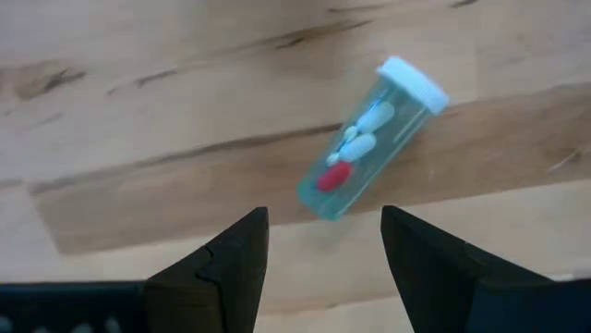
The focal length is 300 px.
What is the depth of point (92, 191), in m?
0.137
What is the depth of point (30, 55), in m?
0.117
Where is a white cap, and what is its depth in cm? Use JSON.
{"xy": [414, 84], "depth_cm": 11.2}
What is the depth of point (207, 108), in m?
0.125
